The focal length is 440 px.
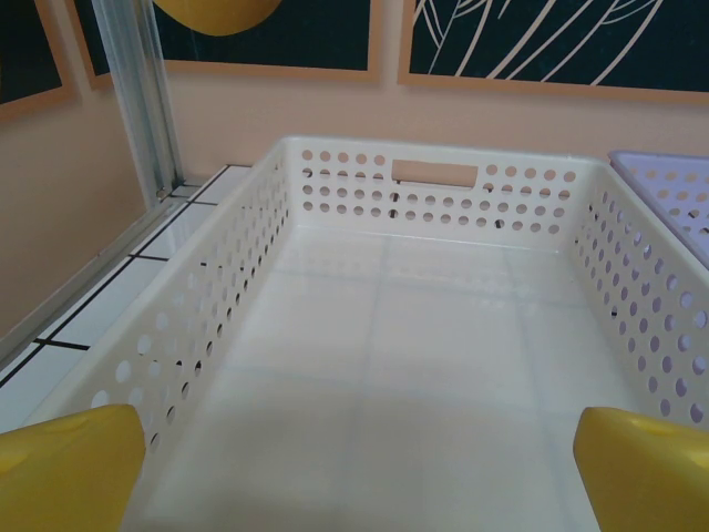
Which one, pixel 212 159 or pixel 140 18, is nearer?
pixel 140 18

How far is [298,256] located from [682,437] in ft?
0.977

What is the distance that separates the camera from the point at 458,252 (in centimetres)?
36.2

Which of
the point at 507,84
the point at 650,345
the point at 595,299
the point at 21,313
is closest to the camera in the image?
the point at 650,345

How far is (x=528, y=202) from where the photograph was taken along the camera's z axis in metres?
0.352

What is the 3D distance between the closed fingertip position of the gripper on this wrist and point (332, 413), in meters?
0.143

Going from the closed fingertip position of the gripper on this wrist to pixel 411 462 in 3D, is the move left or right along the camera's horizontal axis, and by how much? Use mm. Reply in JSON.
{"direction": "right", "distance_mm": 27}

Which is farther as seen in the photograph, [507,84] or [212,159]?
[212,159]

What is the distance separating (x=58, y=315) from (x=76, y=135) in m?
0.188

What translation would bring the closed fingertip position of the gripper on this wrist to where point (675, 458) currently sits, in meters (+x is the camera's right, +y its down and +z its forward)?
(0.050, -0.004, -0.024)

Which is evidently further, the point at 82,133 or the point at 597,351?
the point at 82,133

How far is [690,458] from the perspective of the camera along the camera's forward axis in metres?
0.070

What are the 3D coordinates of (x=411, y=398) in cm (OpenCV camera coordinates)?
(3.2, 7.1, 24.0)

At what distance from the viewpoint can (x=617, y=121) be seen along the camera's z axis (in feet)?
1.402

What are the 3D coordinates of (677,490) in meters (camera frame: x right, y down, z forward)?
(0.050, 0.034, 0.067)

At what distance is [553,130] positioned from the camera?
44.0 centimetres

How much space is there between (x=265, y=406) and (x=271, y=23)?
368 mm

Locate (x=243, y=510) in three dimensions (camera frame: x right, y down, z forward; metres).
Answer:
(-0.047, 0.105, 0.188)

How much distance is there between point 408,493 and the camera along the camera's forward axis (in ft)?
0.643

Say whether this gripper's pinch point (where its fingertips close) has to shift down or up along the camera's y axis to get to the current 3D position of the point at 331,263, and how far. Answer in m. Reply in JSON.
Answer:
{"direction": "up", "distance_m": 0.038}

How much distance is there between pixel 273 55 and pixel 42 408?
40.2 cm

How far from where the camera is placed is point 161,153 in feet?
1.628

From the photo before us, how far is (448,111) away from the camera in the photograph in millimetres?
446

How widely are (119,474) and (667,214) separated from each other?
0.298 metres

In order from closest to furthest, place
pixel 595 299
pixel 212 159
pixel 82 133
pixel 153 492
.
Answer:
pixel 153 492 → pixel 595 299 → pixel 82 133 → pixel 212 159

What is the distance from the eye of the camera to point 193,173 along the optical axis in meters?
0.526

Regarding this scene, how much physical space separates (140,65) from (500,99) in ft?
1.199
